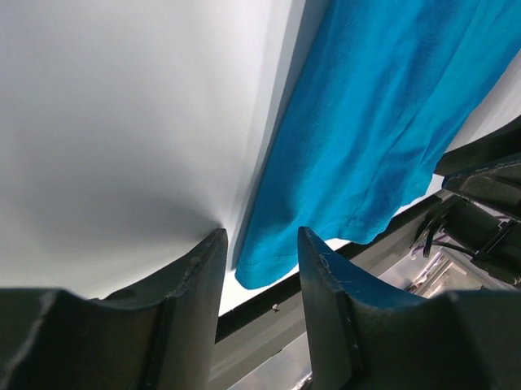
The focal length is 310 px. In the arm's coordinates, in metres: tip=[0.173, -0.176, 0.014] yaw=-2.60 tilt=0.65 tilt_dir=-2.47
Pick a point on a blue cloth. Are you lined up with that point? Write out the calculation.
Blue cloth: pixel (396, 72)
Spot straight below the gripper: (254, 227)
Error right in the picture: about 0.079 m
Error up in the picture: about 0.055 m
Picture right, in the arm's axes = (cos(yaw), sin(yaw)) = (cos(-2.60), sin(-2.60)) = (-0.857, -0.516)
Picture up, in the arm's axes = (-sin(yaw), cos(yaw)) = (0.516, -0.857)
Move = error right * picture right + error up * picture up = 0.079 * (-0.857, -0.516) + 0.055 * (0.516, -0.857) = (-0.039, -0.088) m
New position = tip + move = (0.173, -0.176) + (-0.039, -0.088) = (0.134, -0.264) m
Length of the move = sqrt((-0.039)^2 + (-0.088)^2) = 0.096 m
Lined up (within 0.02 m)? 0.096 >= 0.02, so no
